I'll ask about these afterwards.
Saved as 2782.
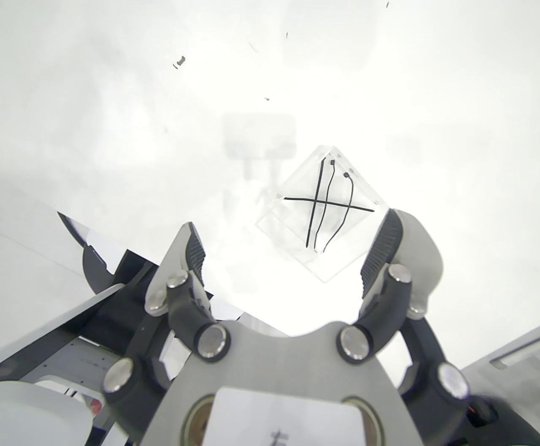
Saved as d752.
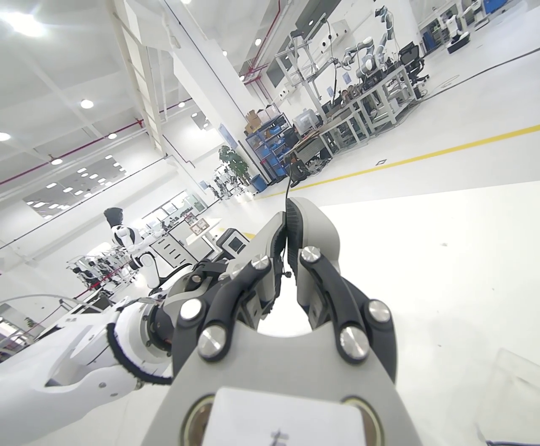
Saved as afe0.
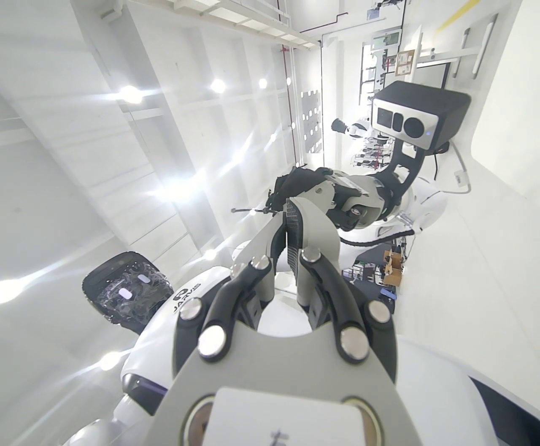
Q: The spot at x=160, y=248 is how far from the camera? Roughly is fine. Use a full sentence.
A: The camera is separated from the spot at x=160, y=248 by 321 centimetres.
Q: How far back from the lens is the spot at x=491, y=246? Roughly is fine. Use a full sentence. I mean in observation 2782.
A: Seen from the camera, the spot at x=491, y=246 lies at a depth of 21 centimetres.
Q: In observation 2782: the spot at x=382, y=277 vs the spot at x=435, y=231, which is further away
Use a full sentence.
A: Between the spot at x=382, y=277 and the spot at x=435, y=231, the object deeper in the scene is the spot at x=435, y=231.
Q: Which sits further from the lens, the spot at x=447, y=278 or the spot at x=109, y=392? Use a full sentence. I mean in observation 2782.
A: From the camera's viewpoint, the farther of the spot at x=109, y=392 and the spot at x=447, y=278 is the spot at x=447, y=278.
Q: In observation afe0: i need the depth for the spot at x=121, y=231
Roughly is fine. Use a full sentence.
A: The camera is separated from the spot at x=121, y=231 by 265 centimetres.
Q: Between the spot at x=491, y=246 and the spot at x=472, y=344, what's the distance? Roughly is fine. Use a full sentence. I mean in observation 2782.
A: The real-world distance between the spot at x=491, y=246 and the spot at x=472, y=344 is approximately 16 centimetres.
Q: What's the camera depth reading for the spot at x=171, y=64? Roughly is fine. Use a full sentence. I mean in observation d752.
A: The camera is separated from the spot at x=171, y=64 by 483 centimetres.
